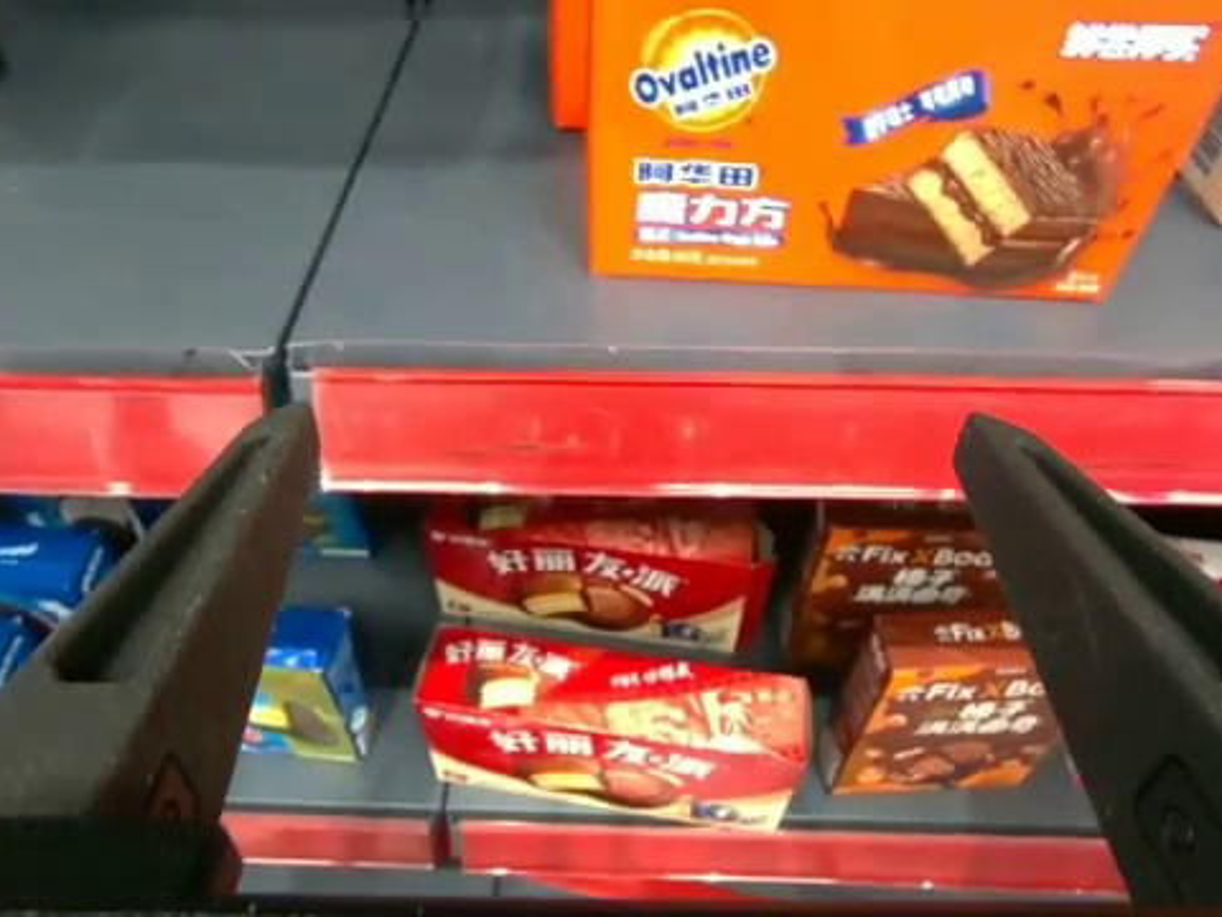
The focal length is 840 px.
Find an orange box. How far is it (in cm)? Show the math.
Position in the image: (930, 149)
Opposite edges: (589, 150), (1187, 150)
Span in the image = 1187 − 589 = 598 px
Actual span ≈ 16.8 cm
Depth = focal length × actual span / span in the image = 840 × 16.8 / 598 = 23.6 cm
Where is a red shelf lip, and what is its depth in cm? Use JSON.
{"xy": [444, 431], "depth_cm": 26.2}
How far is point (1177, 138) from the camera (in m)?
0.23
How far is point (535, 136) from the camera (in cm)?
35.8
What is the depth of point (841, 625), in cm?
57.8
